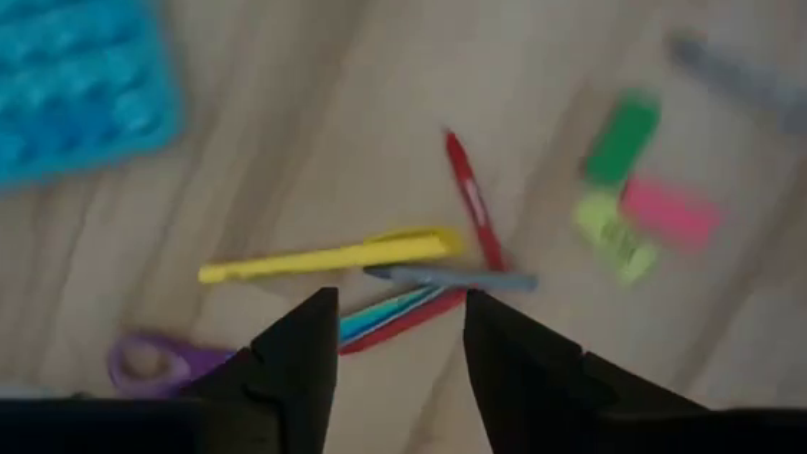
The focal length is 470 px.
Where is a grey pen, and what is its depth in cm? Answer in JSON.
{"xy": [422, 275], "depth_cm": 23.9}
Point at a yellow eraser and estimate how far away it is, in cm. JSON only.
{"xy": [623, 246], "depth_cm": 24.5}
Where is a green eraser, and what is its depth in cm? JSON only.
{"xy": [629, 130], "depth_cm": 23.4}
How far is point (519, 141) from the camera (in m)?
0.237
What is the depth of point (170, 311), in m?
0.246
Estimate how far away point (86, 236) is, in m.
0.237
